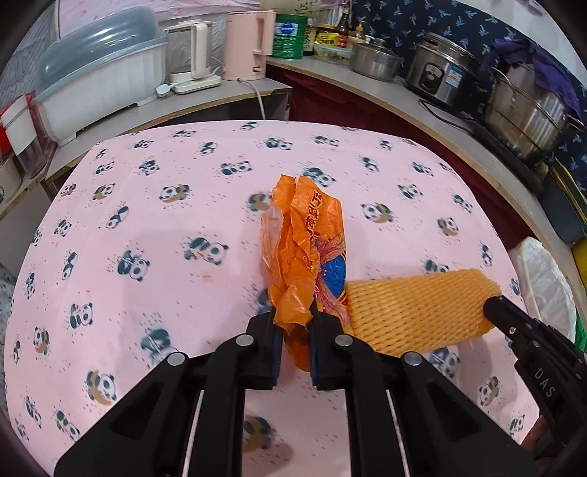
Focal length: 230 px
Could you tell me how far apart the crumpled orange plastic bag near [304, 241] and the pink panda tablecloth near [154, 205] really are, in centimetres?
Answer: 17.5 cm
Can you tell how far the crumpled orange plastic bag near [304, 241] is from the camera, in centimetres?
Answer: 12.6 cm
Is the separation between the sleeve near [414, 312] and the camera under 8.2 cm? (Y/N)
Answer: N
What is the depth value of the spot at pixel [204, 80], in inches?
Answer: 19.0 in
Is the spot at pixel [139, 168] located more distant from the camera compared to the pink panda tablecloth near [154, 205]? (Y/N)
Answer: Y
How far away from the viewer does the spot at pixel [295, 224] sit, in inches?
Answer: 5.2 in
